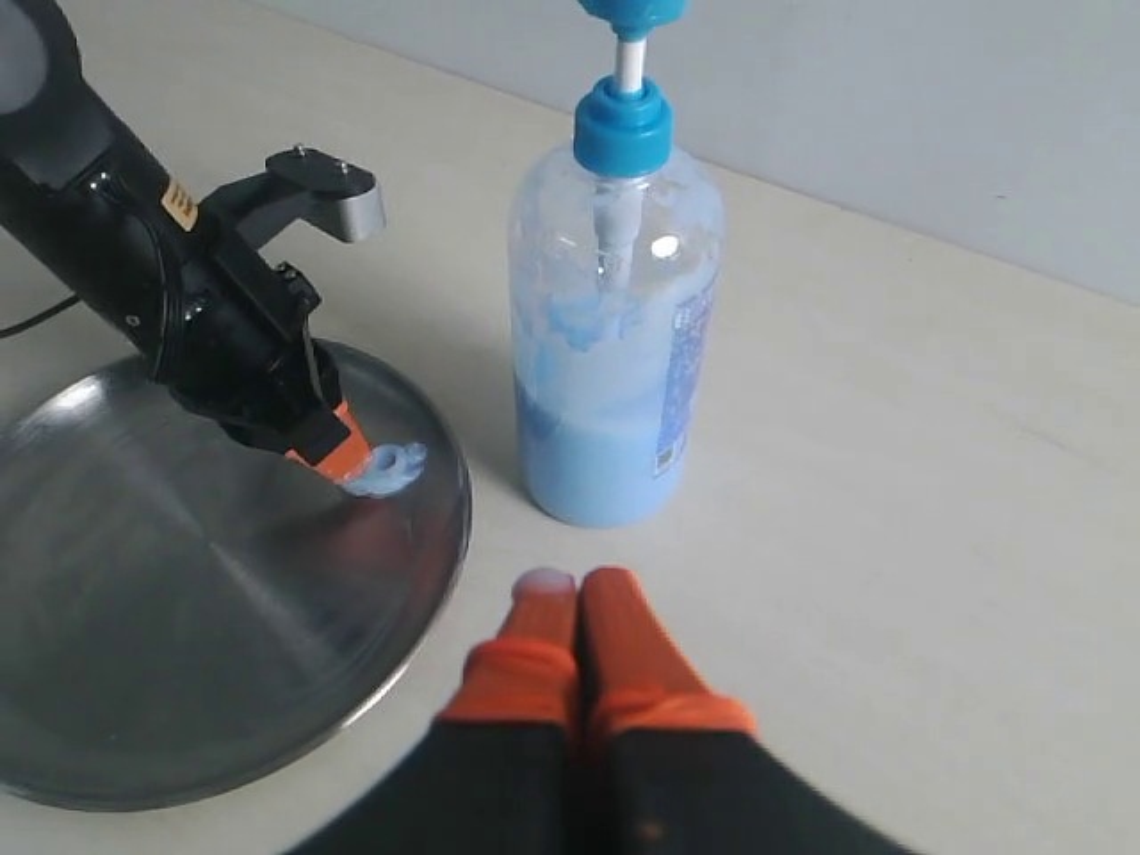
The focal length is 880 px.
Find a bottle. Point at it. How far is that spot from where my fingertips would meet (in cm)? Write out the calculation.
Where the fingertips would meet: pixel (577, 639), depth ≈ 12.0 cm
Bottle: pixel (615, 321), depth ≈ 34.7 cm
Ahead = object depth - fingertip depth = 34.7 - 12.0 = 22.7 cm
Right of the fingertips ≈ 1.8 cm
Down from the fingertips ≈ -6.2 cm
Distance = sqrt(ahead^2 + right^2 + down^2) = sqrt(22.7^2 + 1.8^2 + (-6.2)^2) = 23.6 cm
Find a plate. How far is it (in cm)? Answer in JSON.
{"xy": [161, 604], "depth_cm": 42.2}
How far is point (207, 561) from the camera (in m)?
0.437
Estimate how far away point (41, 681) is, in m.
0.396
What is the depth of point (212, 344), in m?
0.341
